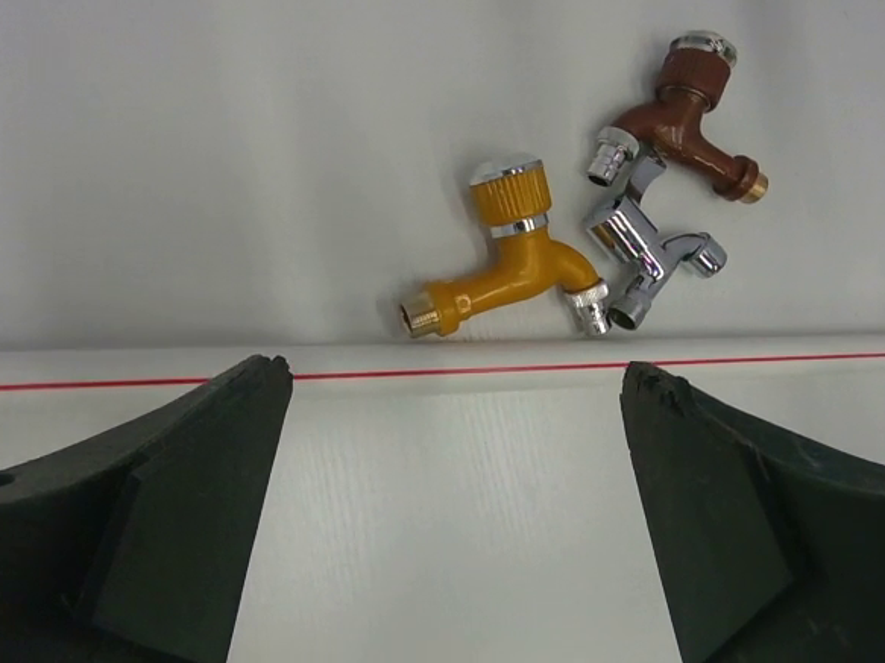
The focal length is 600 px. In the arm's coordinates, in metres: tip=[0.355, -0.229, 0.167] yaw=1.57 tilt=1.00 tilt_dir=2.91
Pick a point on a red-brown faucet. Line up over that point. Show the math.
Red-brown faucet: pixel (662, 126)
Spot straight below the gripper: (352, 364)
Error right in the picture ≈ 0.166 m
Error up in the picture ≈ 0.132 m
Picture right, in the arm's axes = (cos(yaw), sin(yaw)) = (cos(1.57), sin(1.57)) = (0.001, 1.000)
Picture up, in the arm's axes = (-sin(yaw), cos(yaw)) = (-1.000, 0.001)
Move = error right × picture right + error up × picture up = 0.166 × (0.001, 1.000) + 0.132 × (-1.000, 0.001) = (-0.132, 0.166) m
Goal = tip + move = (0.355, -0.229) + (-0.132, 0.166) = (0.223, -0.063) m
Length of the move = √((-0.132)² + 0.166²) = 0.212 m
Already lined up (within 0.02 m)? 0.212 ≥ 0.02, so no
